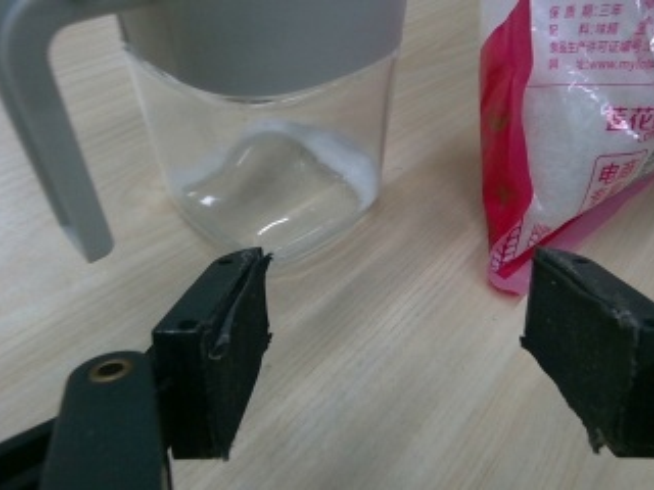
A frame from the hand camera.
Find the distance between the surface at (x=618, y=307) and the surface at (x=113, y=166). -> 194 mm.
I'd like the distance from the camera to the surface at (x=178, y=41). -> 104 mm.
Measure how far the surface at (x=276, y=284) and the surface at (x=115, y=227) are from each other. -> 68 mm.
Give the 3D distance separating the surface at (x=479, y=393) and the surface at (x=642, y=78). -> 124 mm.
